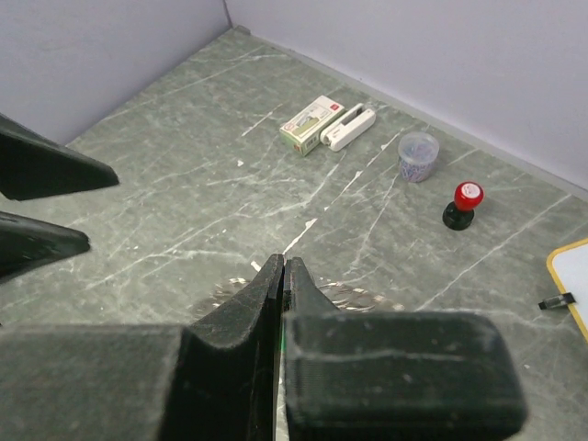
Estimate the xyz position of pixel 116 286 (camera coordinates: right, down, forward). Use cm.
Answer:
(-28.1, 10.4, 54.5)

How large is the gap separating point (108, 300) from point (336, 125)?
45.8 cm

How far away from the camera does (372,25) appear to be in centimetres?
61.6

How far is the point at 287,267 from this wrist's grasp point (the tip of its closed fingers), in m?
0.023

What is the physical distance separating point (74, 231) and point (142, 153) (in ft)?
1.770

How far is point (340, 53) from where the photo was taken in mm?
714

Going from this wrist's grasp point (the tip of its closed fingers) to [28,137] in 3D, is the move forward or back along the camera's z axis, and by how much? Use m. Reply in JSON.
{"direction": "forward", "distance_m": 0.055}

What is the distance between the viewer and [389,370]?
0.031 meters

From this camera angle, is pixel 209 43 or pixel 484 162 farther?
pixel 209 43

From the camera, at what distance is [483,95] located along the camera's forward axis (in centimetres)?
56.6

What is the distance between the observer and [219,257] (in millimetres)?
551

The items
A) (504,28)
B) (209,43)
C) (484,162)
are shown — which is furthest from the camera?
(209,43)

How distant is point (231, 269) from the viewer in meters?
0.539

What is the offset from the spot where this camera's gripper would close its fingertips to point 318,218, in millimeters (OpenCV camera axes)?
(30, -16, 418)

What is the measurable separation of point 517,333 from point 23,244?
0.512m

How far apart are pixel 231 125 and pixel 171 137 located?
4.64 inches

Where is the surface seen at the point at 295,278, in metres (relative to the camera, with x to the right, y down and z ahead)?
(-0.002, 0.019, 0.112)

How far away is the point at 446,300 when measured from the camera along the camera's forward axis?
48.2 centimetres

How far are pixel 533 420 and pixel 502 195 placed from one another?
1.008 feet

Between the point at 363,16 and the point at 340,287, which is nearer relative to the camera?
the point at 340,287

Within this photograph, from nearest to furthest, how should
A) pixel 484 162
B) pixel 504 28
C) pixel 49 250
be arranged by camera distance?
1. pixel 49 250
2. pixel 504 28
3. pixel 484 162

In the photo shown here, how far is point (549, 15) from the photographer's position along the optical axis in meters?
0.430

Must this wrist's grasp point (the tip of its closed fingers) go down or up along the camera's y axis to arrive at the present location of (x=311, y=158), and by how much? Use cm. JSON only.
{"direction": "up", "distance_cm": 12.0}

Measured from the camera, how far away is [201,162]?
0.654 meters

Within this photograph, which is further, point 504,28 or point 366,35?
point 366,35

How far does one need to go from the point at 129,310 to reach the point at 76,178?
360mm

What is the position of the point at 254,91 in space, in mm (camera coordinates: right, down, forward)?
(-96, -258, 736)
